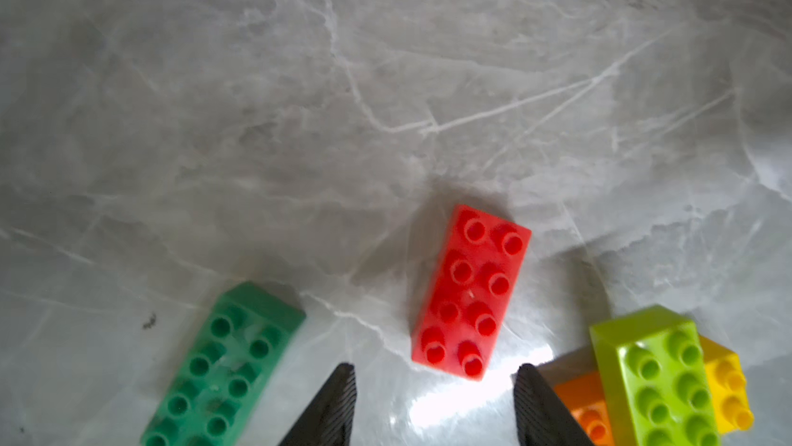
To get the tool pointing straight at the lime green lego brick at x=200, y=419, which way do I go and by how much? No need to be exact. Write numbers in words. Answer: nine centimetres left / four centimetres down
